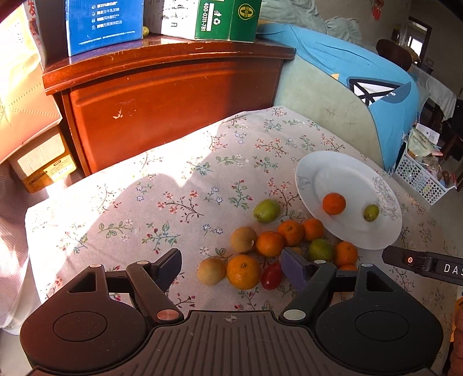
> How far back from the lens is the white plate seen at [322, 173]? (in mm) Roughly is fine. Leave out the unit.
336
> I'd like to know the width of the orange fruit seen at [243, 269]. (in mm) Roughly is fine. Leave out the unit.
32
> Compared to 20 millimetres, is the green fruit seen at [266, 212] wider? True or false?
True
> Work out how far the blue cloth seen at [360, 68] is from the camera's viewpoint. (in mm) Roughly is fine. Leave out the unit.
315
